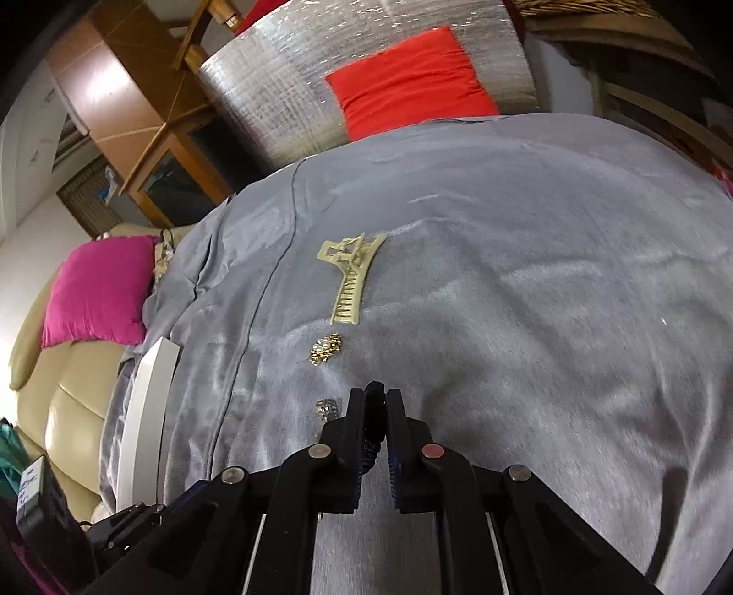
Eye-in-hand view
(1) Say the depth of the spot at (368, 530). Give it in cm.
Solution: approximately 14.6 cm
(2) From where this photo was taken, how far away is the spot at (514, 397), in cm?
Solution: approximately 15.4 cm
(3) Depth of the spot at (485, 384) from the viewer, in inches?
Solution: approximately 6.7 in
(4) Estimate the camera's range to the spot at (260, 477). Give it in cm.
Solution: approximately 7.0 cm
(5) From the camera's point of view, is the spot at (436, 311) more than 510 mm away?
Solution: no
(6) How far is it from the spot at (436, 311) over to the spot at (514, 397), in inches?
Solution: approximately 3.8 in
